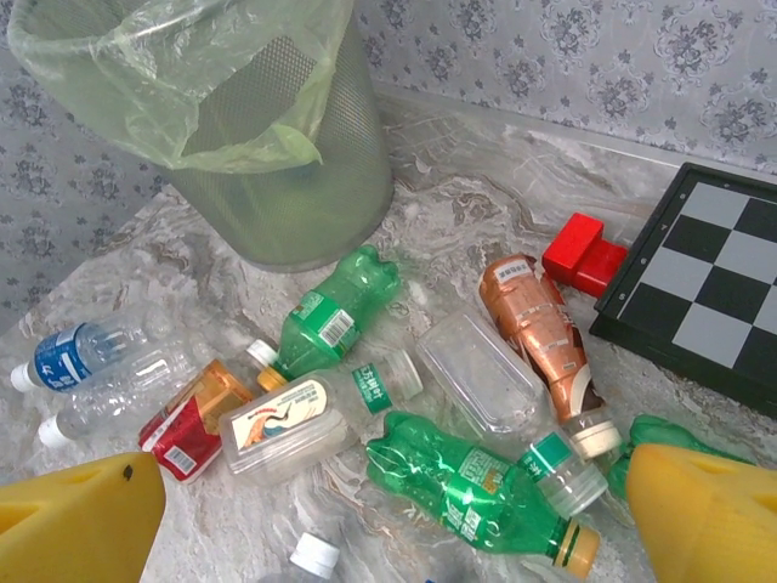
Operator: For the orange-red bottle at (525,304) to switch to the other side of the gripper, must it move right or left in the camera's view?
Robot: Left
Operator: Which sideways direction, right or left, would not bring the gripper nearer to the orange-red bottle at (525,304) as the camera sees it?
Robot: Left
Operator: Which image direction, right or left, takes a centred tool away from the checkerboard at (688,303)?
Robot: Left
